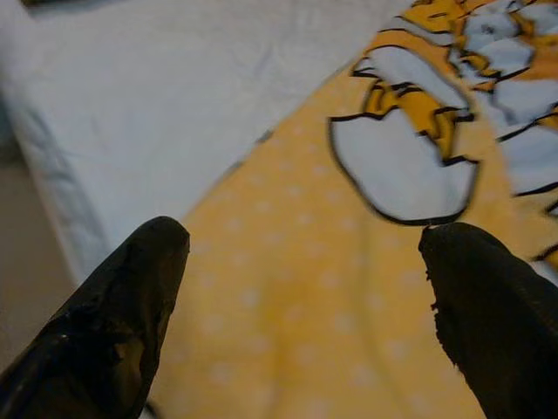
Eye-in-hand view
The distance between the lens and the spot at (210,37) is 57.7 cm.
Between the spot at (279,30) and the spot at (150,140), the lens is nearest to the spot at (150,140).
Between the spot at (381,202) and the spot at (279,312), the one closer to the camera is the spot at (279,312).
The spot at (310,253) has a depth from the camera of 22.2 cm.
The spot at (279,30) lies at a distance from the spot at (310,253) of about 49.1 cm.
In this image, the depth of the spot at (172,161) is roughly 35.2 cm.
